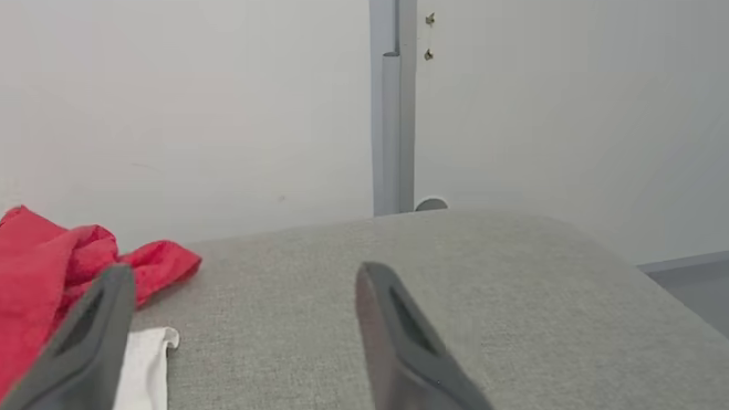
Can you see a grey vertical strip? Yes or no? Answer: Yes.
